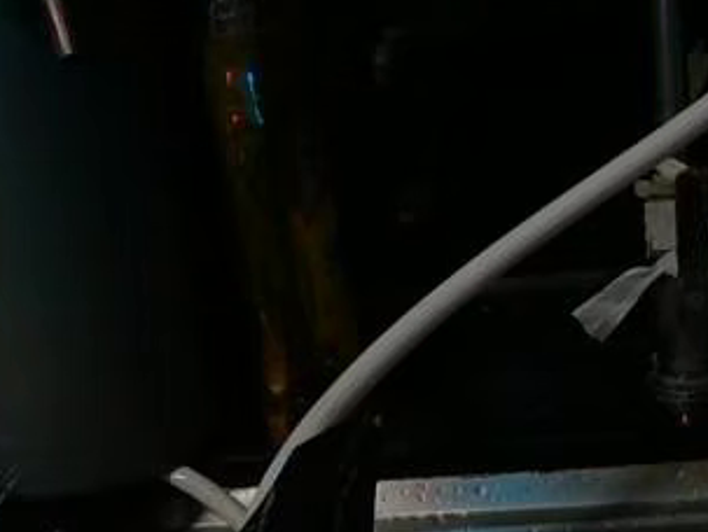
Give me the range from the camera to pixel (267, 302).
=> 18.5 inches.
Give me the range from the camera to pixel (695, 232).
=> 15.6 inches.
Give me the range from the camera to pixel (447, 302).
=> 13.7 inches.
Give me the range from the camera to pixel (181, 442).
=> 18.7 inches.
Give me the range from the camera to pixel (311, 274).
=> 18.3 inches.
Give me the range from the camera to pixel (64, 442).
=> 17.9 inches.
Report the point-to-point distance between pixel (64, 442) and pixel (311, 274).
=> 5.4 inches.
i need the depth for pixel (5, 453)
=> 18.4 inches.
